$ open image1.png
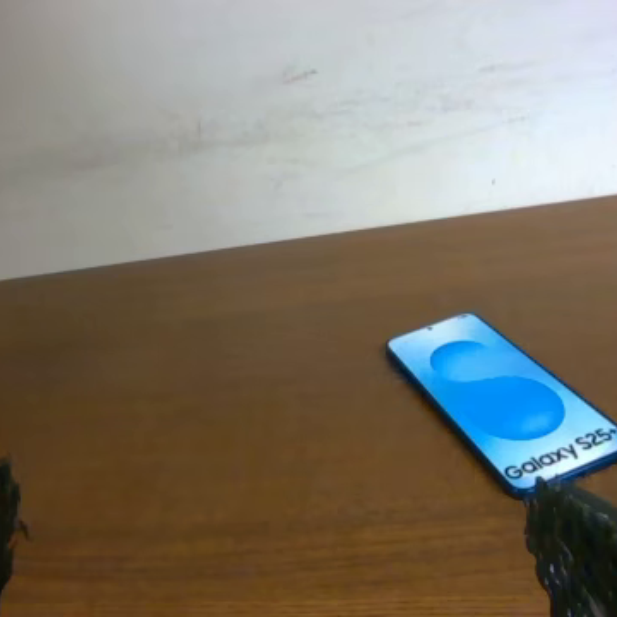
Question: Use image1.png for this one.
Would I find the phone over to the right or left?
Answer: right

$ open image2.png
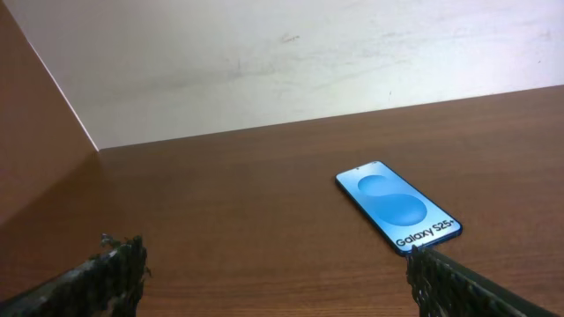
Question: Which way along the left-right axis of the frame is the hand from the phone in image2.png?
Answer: left

